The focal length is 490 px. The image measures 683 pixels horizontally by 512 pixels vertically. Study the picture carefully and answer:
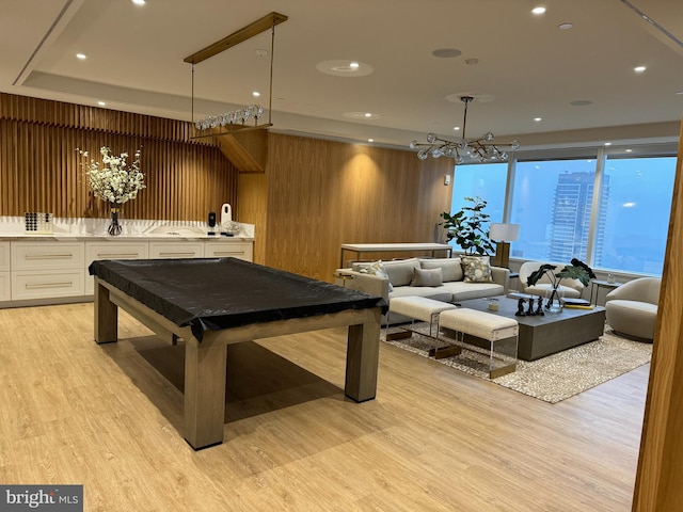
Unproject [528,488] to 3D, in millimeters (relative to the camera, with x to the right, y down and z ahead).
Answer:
(1003, 1243, 2611)

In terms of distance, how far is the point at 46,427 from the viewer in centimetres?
300

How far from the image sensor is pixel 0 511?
2258mm

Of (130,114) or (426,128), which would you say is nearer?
(130,114)

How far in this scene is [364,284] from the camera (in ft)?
17.9

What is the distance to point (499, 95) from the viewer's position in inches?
204

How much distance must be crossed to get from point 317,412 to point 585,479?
169 cm

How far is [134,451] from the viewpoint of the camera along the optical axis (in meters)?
2.77

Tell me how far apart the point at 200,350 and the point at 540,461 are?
82.9 inches

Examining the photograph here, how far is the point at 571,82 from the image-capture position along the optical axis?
452 centimetres

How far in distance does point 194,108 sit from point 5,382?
3.78 metres

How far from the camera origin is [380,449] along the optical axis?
293cm

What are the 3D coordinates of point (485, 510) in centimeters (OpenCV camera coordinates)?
(70, 125, 239)

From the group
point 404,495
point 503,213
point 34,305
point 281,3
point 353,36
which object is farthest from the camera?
point 503,213

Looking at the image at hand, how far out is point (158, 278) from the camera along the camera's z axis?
3.93m

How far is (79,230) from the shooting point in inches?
260

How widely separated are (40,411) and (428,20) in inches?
141

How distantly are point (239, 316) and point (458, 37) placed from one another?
2.43 m

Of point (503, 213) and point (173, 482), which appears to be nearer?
point (173, 482)

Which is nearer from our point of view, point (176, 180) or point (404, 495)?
point (404, 495)

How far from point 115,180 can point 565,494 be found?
6.09m

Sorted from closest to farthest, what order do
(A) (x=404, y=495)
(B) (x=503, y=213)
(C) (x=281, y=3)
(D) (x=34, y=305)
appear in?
(A) (x=404, y=495) < (C) (x=281, y=3) < (D) (x=34, y=305) < (B) (x=503, y=213)

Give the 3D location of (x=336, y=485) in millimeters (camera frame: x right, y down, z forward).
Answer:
(-25, 1198, 2539)
